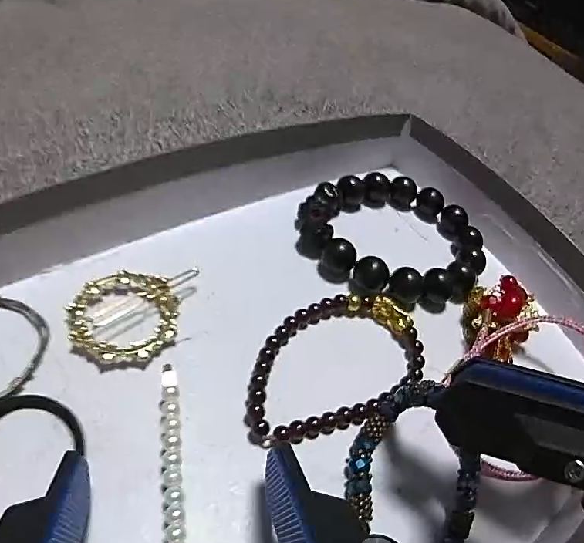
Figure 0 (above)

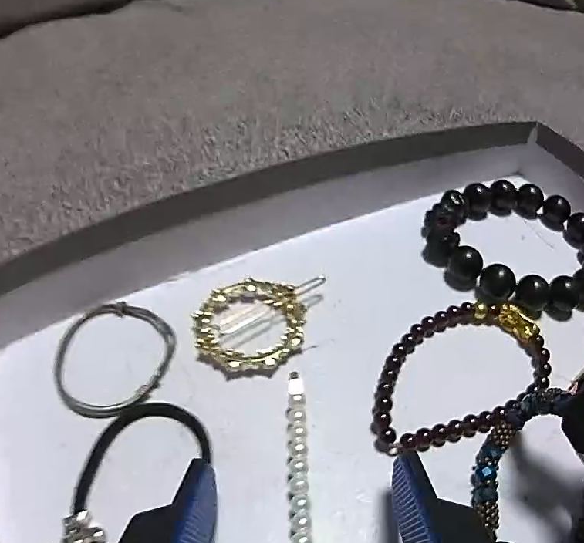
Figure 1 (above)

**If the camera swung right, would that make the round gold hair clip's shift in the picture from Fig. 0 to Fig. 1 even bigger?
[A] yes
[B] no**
[B] no

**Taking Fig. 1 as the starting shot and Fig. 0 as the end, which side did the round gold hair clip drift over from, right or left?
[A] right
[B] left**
[A] right

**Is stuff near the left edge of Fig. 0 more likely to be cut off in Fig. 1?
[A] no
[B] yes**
[A] no

